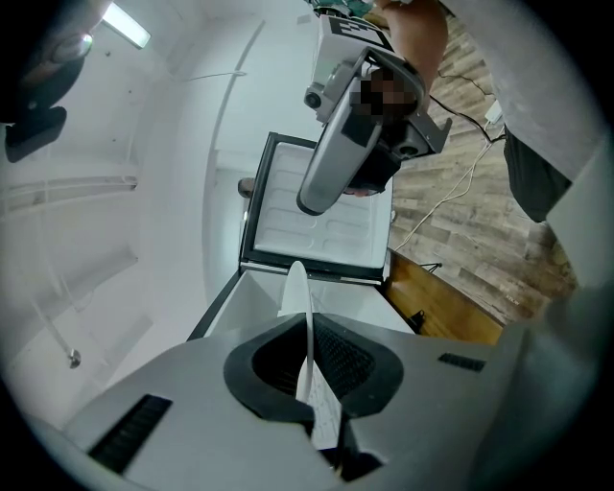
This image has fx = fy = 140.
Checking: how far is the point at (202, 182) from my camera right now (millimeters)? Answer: 1816 millimeters
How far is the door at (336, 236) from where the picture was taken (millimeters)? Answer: 506 millimeters
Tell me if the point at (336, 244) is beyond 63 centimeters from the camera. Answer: Nope
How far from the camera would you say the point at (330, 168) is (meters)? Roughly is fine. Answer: 0.09 meters
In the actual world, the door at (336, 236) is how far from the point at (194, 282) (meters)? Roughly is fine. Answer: 2.86 meters
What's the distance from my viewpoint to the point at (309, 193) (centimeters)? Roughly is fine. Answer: 10 centimeters
